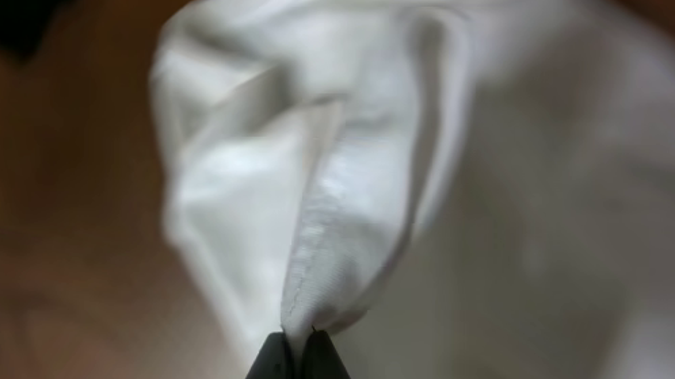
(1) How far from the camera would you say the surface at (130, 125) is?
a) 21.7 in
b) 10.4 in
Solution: b
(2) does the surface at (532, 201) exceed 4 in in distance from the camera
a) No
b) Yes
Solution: b
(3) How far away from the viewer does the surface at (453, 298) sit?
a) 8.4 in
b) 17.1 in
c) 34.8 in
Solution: a
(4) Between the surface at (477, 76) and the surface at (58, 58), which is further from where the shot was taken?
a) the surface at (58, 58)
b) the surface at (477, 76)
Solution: a
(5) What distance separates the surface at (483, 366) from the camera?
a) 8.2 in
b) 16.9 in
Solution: a
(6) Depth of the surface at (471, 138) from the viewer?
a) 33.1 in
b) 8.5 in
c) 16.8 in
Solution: b
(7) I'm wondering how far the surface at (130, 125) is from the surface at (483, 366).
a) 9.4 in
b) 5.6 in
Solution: a
